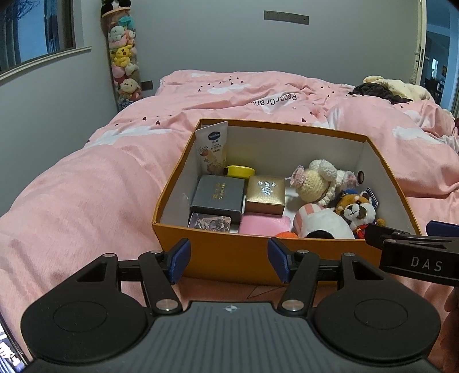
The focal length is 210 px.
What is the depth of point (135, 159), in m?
0.301
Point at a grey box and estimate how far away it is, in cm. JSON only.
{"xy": [218, 195], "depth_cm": 32.1}
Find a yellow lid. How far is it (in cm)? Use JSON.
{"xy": [240, 171], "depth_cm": 35.3}
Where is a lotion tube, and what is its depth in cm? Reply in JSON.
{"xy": [211, 151], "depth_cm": 34.2}
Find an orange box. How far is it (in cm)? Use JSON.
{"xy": [229, 255], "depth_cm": 20.8}
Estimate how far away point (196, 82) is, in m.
0.901
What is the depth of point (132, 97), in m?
1.643
